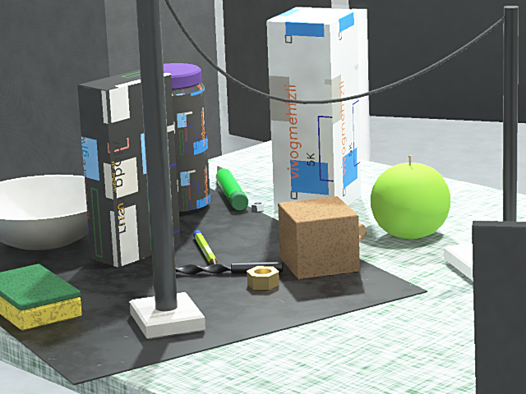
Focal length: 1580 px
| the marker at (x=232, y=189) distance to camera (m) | 1.69 |
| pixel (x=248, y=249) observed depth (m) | 1.56 |
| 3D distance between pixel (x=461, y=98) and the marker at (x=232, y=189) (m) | 1.20 |
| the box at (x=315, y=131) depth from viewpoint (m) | 1.63 |
